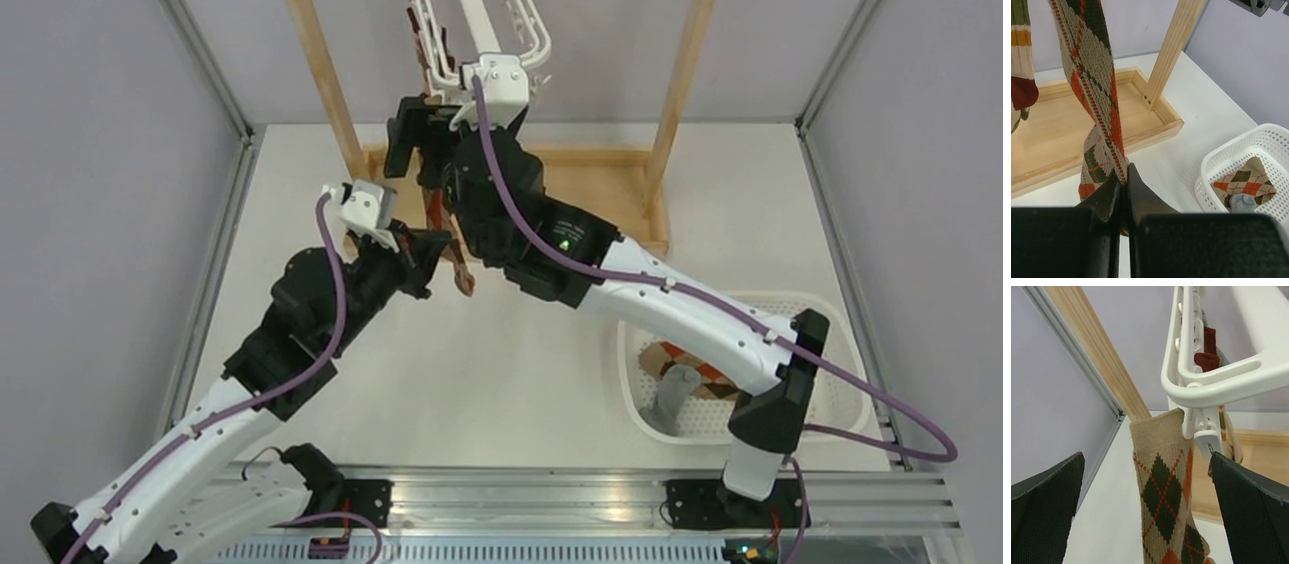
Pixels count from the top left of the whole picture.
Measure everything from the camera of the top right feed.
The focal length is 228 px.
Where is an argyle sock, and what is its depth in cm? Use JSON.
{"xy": [1094, 87], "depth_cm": 10.2}
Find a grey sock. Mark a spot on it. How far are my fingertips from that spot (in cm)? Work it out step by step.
Where the fingertips would meet: at (1123, 168), depth ≈ 14.9 cm
Grey sock: at (1241, 201), depth ≈ 50.0 cm
Ahead = object depth - fingertip depth = 50.0 - 14.9 = 35.1 cm
Right of the fingertips ≈ 25.9 cm
Down from the fingertips ≈ 11.7 cm
Straight-line distance = √(ahead² + right² + down²) = √(35.1² + 25.9² + 11.7²) = 45.2 cm
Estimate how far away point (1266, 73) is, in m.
0.715
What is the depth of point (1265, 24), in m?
0.673
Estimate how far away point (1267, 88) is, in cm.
72.9
